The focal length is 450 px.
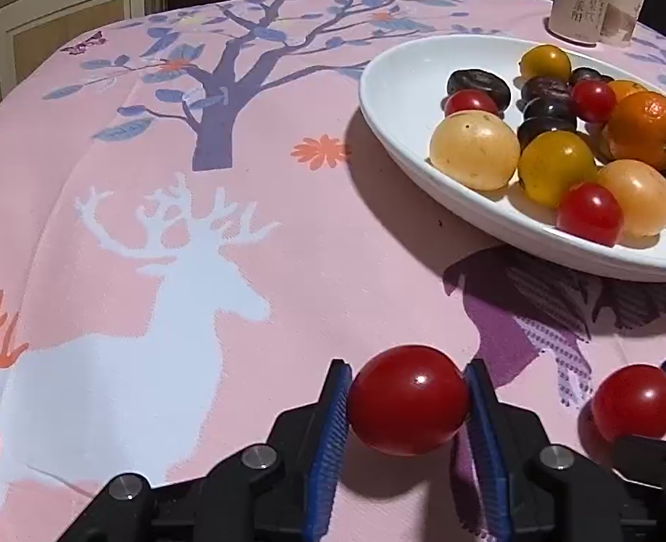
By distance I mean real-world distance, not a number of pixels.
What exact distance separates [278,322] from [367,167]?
0.335 ft

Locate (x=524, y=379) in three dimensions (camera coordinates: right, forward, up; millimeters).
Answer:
(68, 146, -39)

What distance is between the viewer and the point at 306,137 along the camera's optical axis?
0.822 ft

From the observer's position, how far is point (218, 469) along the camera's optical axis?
0.08 meters

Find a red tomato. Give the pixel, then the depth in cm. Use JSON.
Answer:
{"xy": [408, 398], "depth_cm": 10.2}

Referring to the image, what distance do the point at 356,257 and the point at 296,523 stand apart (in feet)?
0.43

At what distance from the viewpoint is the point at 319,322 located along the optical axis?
0.551 feet

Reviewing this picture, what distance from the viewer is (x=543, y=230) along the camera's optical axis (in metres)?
0.14

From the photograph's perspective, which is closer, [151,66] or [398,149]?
[398,149]

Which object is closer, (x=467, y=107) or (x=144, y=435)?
(x=144, y=435)

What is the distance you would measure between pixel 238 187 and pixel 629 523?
0.699 ft

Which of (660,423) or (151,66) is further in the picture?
(151,66)

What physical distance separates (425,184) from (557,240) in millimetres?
61

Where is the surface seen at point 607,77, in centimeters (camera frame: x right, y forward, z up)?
(20.8, 27.4, 15.3)

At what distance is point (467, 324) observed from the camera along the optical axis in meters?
0.16

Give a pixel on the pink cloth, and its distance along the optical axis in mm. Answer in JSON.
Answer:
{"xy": [122, 221], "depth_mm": 205}

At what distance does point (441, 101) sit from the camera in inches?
10.44

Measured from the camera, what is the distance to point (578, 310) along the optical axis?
0.16 m

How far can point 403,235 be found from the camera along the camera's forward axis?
0.20 meters
